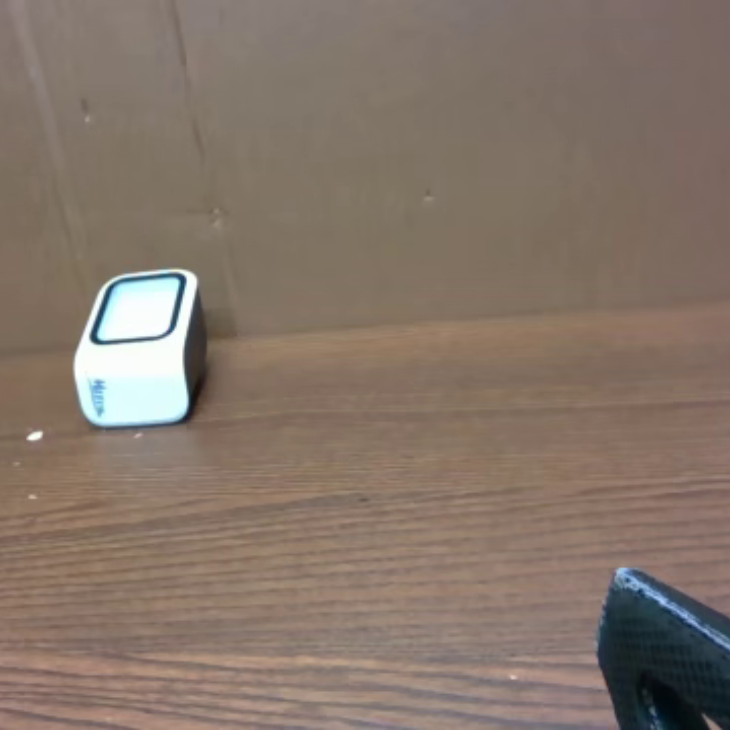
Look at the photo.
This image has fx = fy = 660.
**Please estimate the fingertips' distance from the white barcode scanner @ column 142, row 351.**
42.2 cm

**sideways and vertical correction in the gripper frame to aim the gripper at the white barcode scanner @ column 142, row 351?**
left 10.5 cm, down 13.0 cm

